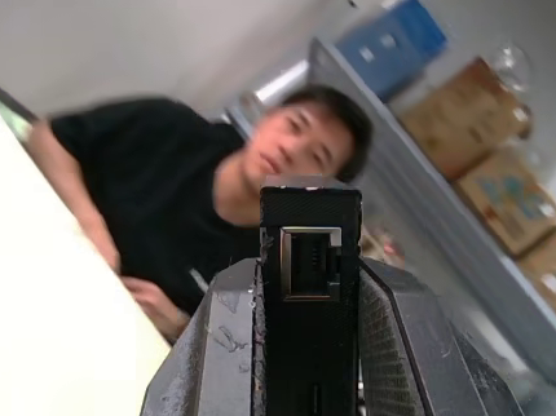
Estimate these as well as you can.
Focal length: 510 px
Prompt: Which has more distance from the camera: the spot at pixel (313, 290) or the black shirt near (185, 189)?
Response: the black shirt near (185, 189)

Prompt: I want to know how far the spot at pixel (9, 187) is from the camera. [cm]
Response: approx. 51.5cm

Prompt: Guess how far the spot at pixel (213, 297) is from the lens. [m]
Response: approx. 0.080m

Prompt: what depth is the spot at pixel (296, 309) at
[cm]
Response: approx. 9.7cm

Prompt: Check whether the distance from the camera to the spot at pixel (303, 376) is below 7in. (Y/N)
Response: Y

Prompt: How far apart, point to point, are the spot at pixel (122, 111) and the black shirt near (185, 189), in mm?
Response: approx. 178mm

